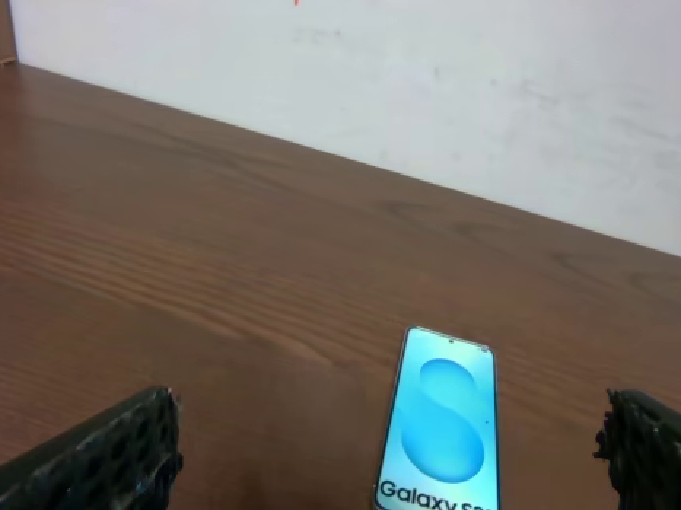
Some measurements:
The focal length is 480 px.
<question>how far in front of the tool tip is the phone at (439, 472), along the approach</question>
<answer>111 millimeters</answer>
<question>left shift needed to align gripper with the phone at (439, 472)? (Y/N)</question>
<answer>N</answer>
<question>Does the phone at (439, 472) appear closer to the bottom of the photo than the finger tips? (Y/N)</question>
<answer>Y</answer>
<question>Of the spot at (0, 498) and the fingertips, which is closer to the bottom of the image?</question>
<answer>the spot at (0, 498)</answer>
